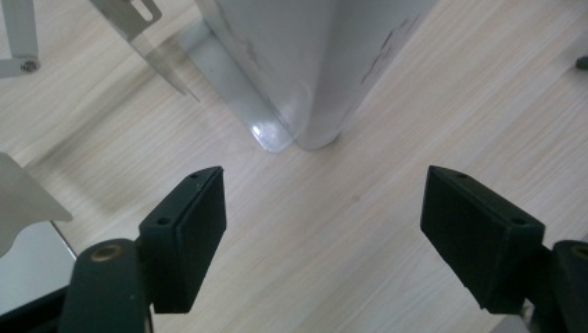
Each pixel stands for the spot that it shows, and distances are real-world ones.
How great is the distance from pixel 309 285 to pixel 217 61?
20.1 centimetres

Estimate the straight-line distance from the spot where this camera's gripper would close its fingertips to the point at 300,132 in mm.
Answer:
97

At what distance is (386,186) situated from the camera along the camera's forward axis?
0.822 feet

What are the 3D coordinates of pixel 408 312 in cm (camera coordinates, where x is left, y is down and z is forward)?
(-9.2, 11.7, 24.0)

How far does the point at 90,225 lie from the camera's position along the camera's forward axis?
241mm

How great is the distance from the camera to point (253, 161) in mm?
250

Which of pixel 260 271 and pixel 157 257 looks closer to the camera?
pixel 157 257

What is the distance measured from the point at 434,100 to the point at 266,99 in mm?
144

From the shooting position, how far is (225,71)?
0.839ft

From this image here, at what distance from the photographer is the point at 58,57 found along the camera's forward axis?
0.252m

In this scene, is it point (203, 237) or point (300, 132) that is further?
point (300, 132)

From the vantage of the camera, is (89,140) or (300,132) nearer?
(300,132)

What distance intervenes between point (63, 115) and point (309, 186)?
8.41 inches

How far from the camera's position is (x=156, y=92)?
9.95 inches

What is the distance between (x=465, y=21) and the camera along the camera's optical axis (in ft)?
0.875

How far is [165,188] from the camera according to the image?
24.6 cm

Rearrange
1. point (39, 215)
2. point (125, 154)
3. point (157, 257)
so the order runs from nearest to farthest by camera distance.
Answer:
point (157, 257), point (39, 215), point (125, 154)

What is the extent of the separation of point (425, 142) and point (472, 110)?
0.051 m

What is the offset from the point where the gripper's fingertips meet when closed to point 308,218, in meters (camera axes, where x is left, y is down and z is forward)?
(-0.002, 0.035, 0.133)

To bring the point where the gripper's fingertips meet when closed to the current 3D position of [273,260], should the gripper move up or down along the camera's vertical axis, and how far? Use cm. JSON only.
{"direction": "down", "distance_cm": 6.8}

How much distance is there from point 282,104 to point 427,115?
13.8 cm

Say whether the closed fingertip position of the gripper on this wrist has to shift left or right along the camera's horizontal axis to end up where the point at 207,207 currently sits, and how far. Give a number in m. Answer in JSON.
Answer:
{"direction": "left", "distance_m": 0.034}

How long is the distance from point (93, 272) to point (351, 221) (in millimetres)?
209

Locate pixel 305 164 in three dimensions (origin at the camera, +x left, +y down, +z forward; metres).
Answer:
(-0.009, -0.002, 0.251)

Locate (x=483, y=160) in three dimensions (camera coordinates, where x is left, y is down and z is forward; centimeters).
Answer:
(-16.1, -0.6, 25.5)

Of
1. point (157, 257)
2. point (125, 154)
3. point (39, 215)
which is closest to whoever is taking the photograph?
point (157, 257)

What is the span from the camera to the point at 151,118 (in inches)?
9.87
